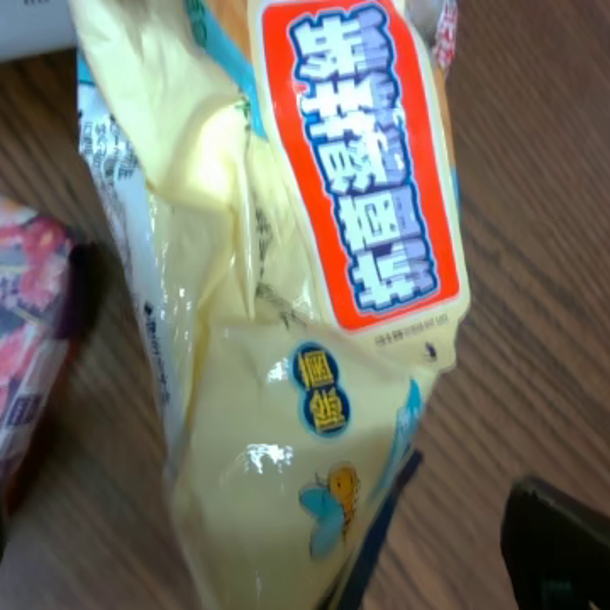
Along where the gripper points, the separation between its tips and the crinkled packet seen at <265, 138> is 6.7 centimeters.
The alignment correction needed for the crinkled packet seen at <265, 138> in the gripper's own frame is 0.3 centimeters to the right and 5.2 centimeters up.
